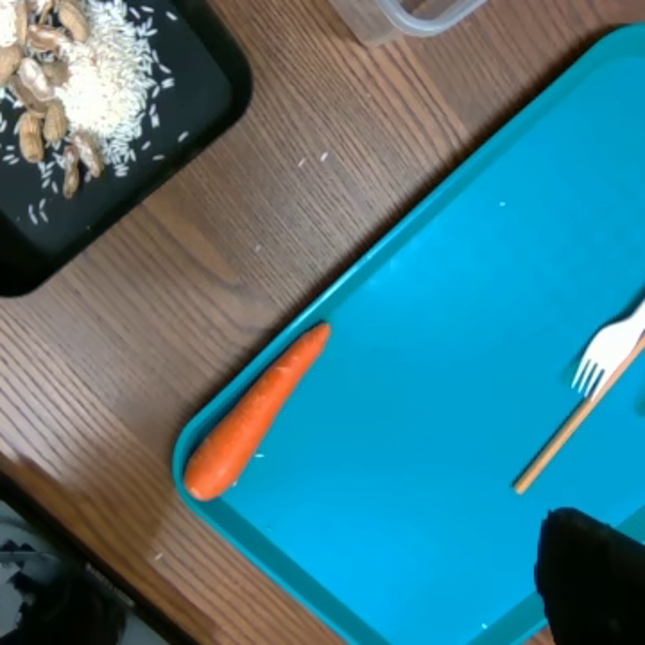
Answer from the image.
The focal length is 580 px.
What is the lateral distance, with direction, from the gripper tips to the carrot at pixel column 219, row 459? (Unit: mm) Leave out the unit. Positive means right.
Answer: -27
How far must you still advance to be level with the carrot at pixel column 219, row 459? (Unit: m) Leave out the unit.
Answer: 0.22
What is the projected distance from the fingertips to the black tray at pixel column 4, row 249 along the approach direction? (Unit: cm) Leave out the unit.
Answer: 26
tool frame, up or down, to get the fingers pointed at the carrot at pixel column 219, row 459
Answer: down
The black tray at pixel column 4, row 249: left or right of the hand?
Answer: left
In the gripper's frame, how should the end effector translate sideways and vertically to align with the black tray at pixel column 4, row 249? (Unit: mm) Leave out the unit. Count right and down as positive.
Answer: (-153, 39)
